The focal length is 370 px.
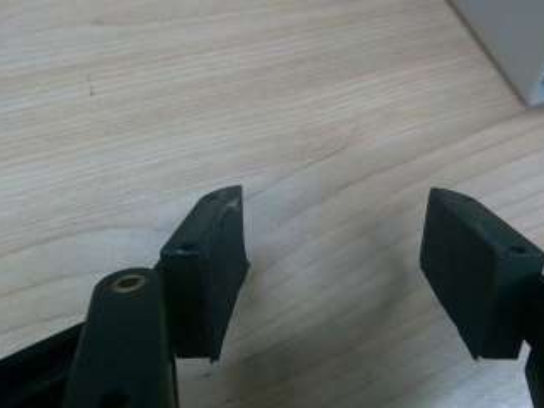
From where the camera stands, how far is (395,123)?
13.3 centimetres

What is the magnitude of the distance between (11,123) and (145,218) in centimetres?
6.8

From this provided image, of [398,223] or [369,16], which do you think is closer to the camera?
[398,223]

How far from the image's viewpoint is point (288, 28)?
0.513ft

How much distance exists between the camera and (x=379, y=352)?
0.102m

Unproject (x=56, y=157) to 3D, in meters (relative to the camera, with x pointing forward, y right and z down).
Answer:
(0.135, -0.076, -0.017)

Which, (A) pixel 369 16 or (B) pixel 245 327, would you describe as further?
(A) pixel 369 16

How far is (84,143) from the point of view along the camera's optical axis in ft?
0.450

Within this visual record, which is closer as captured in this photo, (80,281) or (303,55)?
(80,281)

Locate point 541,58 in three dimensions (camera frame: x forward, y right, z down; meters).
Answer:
(0.121, 0.095, -0.051)

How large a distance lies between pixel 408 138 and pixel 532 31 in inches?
2.24

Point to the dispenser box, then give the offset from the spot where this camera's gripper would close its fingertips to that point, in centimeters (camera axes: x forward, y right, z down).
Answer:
(526,41), offset (1.4, 7.3, -6.5)

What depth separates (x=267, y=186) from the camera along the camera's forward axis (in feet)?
0.413

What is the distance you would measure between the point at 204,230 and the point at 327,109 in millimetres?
82

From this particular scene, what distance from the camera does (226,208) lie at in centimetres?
8.5

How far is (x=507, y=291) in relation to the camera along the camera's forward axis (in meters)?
0.065

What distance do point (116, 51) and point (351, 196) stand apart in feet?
0.371

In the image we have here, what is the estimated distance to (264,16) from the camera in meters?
0.160
